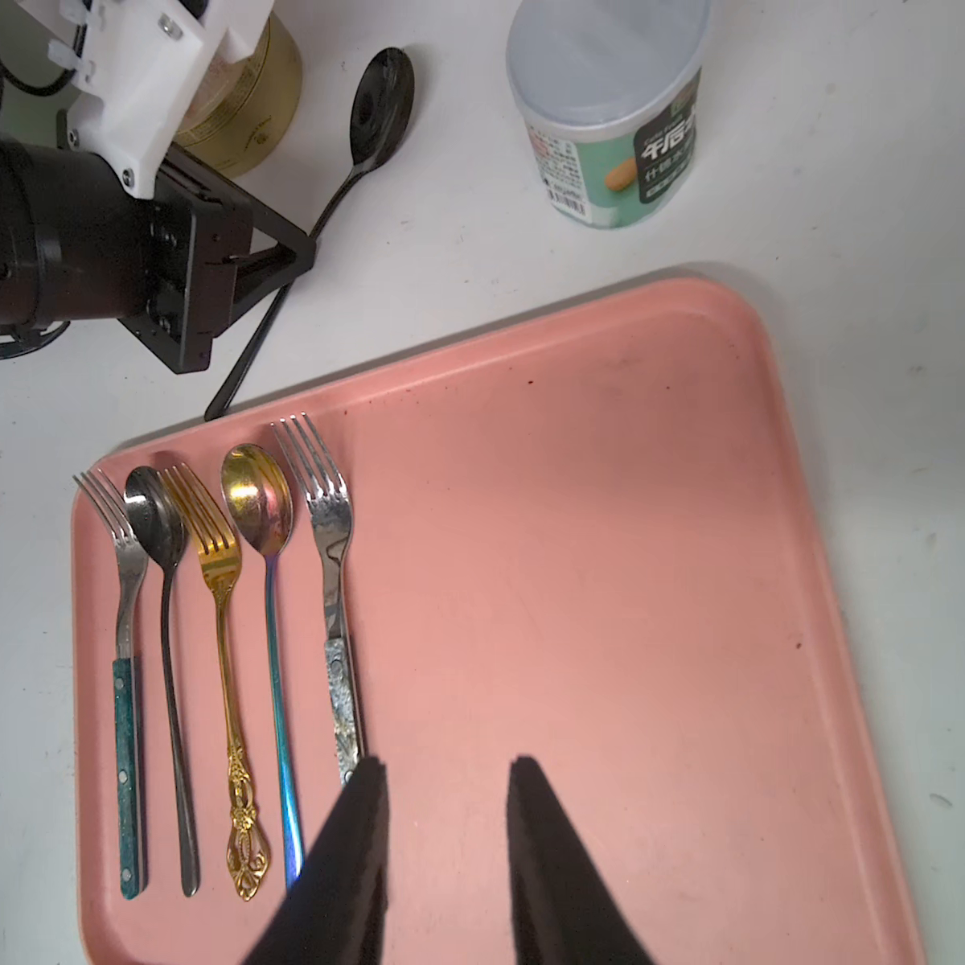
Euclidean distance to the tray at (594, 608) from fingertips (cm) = 14.6
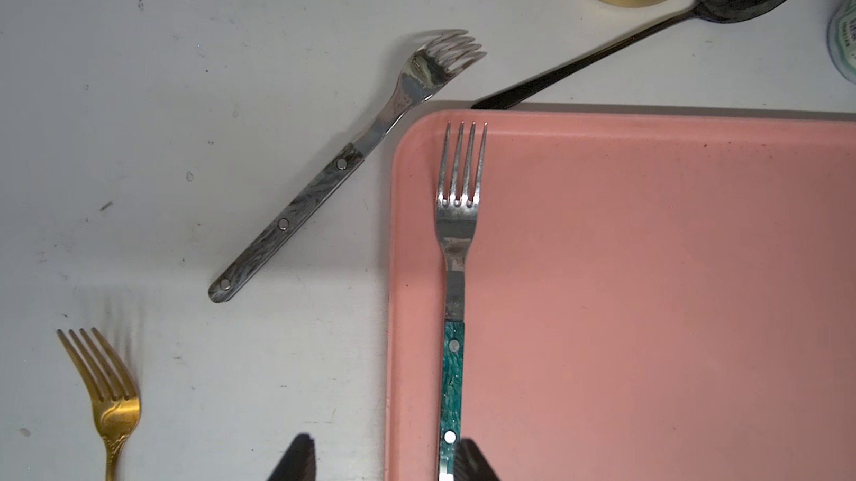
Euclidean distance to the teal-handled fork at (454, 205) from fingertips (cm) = 13.8
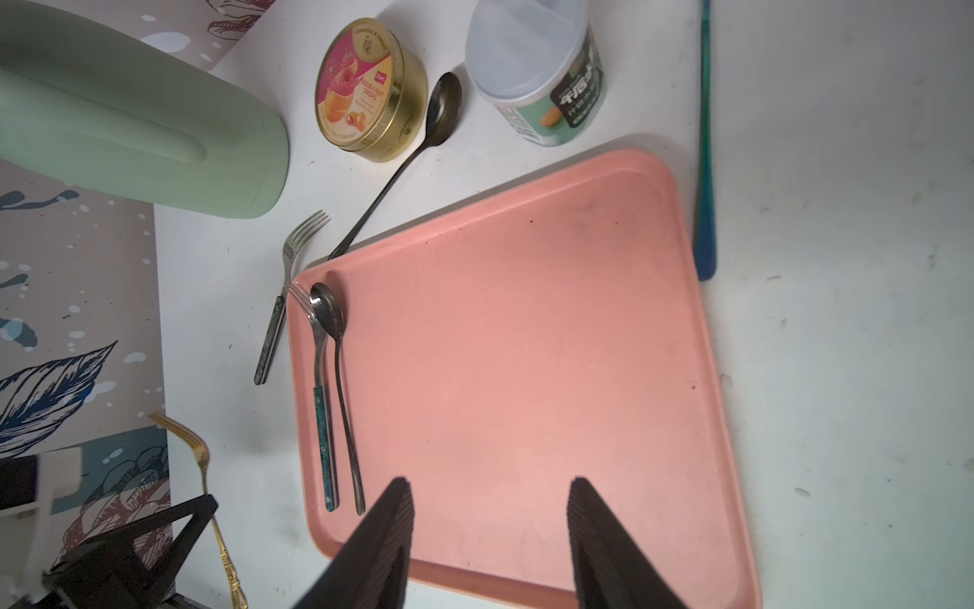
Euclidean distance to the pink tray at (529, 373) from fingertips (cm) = 15.5
